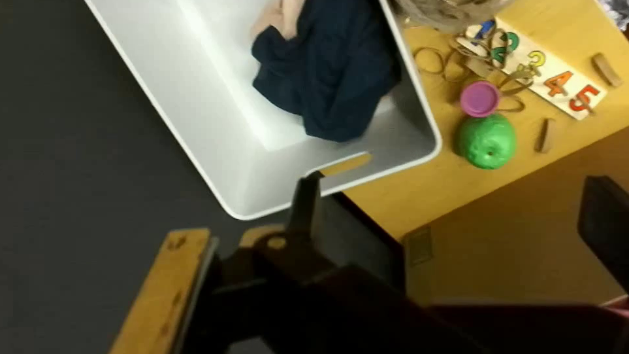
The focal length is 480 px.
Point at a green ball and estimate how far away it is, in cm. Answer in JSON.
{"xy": [488, 142], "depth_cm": 64.1}
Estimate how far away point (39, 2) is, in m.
0.566
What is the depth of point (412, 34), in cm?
64.4
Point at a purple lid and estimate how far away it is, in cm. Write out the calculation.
Location: (480, 98)
Opposite edges: (460, 99), (499, 99)
Apparent size = 499 - 460 = 39 px
Actual size ≈ 5.2 cm
Depth = focal length × actual size / apparent size = 480 × 5.2 / 39 = 64.0 cm
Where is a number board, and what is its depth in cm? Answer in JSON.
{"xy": [550, 76], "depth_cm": 65.6}
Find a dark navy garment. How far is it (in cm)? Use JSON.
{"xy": [342, 59], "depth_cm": 52.9}
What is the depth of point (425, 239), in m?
0.765
